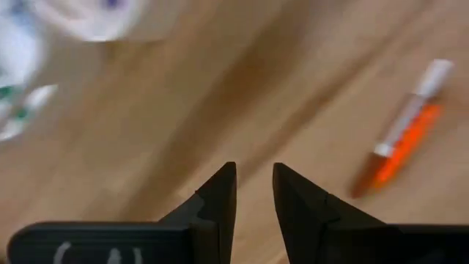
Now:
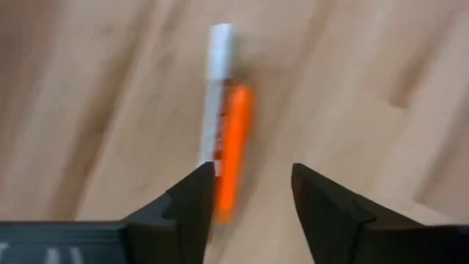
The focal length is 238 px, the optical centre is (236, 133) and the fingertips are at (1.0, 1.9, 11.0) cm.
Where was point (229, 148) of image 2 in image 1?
[408, 141]
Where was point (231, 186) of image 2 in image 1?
[395, 165]
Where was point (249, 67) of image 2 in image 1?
[444, 93]
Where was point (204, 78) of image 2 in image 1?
[412, 93]
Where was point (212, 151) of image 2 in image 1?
[395, 141]
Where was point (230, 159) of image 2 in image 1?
[405, 148]
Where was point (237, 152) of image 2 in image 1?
[412, 144]
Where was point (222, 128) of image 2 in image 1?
[409, 128]
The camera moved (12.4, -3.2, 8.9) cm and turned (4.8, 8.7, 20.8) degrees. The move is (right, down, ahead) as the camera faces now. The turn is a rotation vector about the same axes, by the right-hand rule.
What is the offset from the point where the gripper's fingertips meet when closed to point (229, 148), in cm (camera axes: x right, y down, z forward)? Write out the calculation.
In image 1: (408, 141)
Lens distortion: small
Without the rotation = (408, 141) rotated by (-4.8, -8.7, -20.8) degrees = (354, 109)
Disparity in x = 354 - 229 = 125 px
Pixels from centre = 354 - 236 = 118 px
Depth = (focal length · move right - pixels from centre · move ahead) / disparity = (238 · 12.4 - 118 · 8.9) / 125 = (2951.2 - 1050.2) / 125 = 1901 / 125 = 15.2 cm
Right of the camera = (x - centre x) · depth / focal length = (229 - 236) · 15.2 / 238 = -0.4 cm
Down from the camera = (y - centre y) · depth / focal length = (148 - 133) · 15.2 / 238 = 1.0 cm
From the fingertips = (right, down, depth) - fingertips = (-0.4, 1.0, 15.2) - (1.0, 1.9, 11.0) = (-1.4, -0.9, 4.2) cm
Between the fingers? no
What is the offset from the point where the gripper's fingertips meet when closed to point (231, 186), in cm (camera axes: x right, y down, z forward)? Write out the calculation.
In image 1: (395, 165)
Lens distortion: small
Without the rotation = (395, 165) rotated by (-4.8, -8.7, -20.8) degrees = (353, 133)
Disparity in x = 353 - 231 = 122 px
Pixels from centre = 353 - 236 = 117 px
Depth = (focal length · move right - pixels from centre · move ahead) / disparity = (238 · 12.4 - 117 · 8.9) / 122 = (2951.2 - 1041.3) / 122 = 1909.9 / 122 = 15.7 cm
Right of the camera = (x - centre x) · depth / focal length = (231 - 236) · 15.7 / 238 = -0.3 cm
Down from the camera = (y - centre y) · depth / focal length = (186 - 133) · 15.7 / 238 = 3.5 cm
From the fingertips = (right, down, depth) - fingertips = (-0.3, 3.5, 15.7) - (1.0, 1.9, 11.0) = (-1.3, 1.6, 4.7) cm
Between the fingers? no
